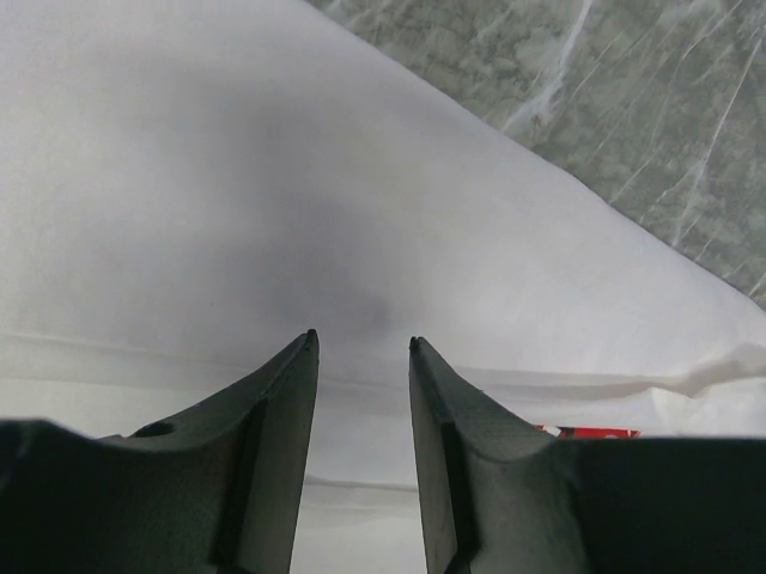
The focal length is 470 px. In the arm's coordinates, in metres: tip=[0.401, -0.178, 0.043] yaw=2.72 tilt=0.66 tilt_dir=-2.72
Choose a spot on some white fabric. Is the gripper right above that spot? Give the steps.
White fabric: pixel (230, 179)
Going straight down, the gripper lands at: (330, 310)
Offset right in the image ~ -0.030 m
Offset up in the image ~ 0.050 m
Image right, in the arm's axes = (cos(yaw), sin(yaw)) = (cos(2.72), sin(2.72)) = (-0.912, 0.409)
Image up, in the arm's axes = (-sin(yaw), cos(yaw)) = (-0.409, -0.912)
Move = offset right * image right + offset up * image up = -0.030 * (-0.912, 0.409) + 0.050 * (-0.409, -0.912) = (0.007, -0.058) m
Target = tip + move = (0.401, -0.178) + (0.007, -0.058) = (0.408, -0.236) m
Distance to move = sqrt(0.007**2 + (-0.058)**2) = 0.058 m
Lined up (within 0.02 m)? 0.058 >= 0.02, so no
